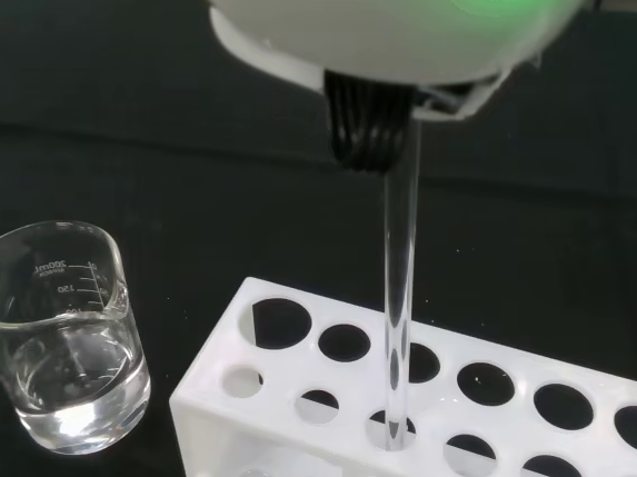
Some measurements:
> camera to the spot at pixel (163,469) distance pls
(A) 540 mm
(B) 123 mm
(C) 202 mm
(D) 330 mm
D
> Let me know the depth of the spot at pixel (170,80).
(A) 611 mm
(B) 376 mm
A
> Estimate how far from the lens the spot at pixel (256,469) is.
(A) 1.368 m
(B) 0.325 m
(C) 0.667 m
B
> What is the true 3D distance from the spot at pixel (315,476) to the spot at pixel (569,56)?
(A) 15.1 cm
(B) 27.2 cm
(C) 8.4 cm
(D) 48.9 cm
D
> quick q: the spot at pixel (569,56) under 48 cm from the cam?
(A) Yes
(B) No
B
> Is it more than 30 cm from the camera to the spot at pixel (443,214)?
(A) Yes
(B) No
A
